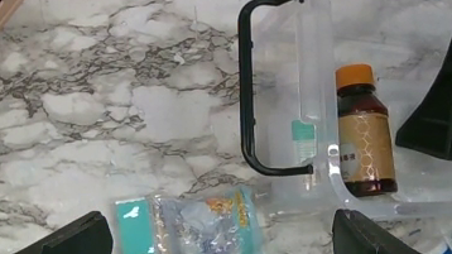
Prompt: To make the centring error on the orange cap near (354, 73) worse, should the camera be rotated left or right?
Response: left

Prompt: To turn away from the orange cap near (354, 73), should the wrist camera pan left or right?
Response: left

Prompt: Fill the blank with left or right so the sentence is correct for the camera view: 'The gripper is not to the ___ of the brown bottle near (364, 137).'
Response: right

